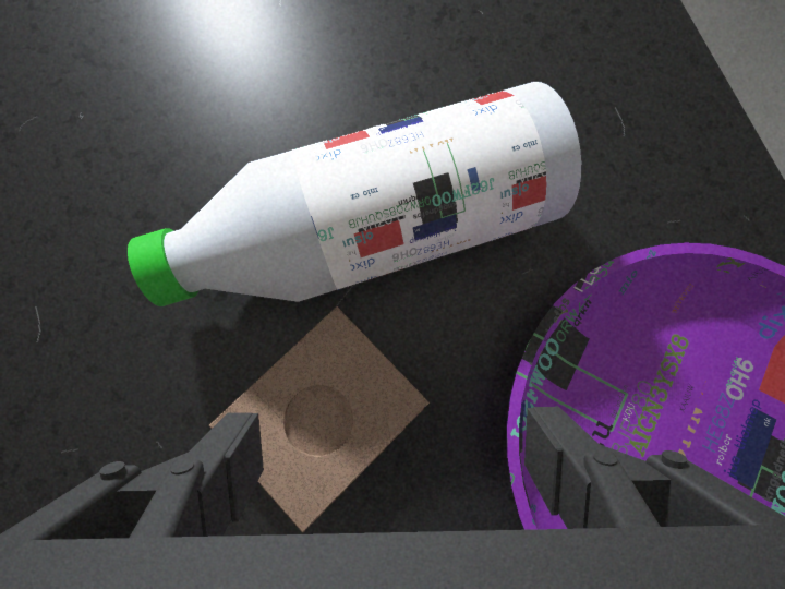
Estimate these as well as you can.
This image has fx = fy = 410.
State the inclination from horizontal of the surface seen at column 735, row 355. 0°
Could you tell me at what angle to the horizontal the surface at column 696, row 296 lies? 28°
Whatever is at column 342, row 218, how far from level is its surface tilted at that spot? 25°
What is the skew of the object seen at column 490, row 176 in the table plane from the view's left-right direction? 18°
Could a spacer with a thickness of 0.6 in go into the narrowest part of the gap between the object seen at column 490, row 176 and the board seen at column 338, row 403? No
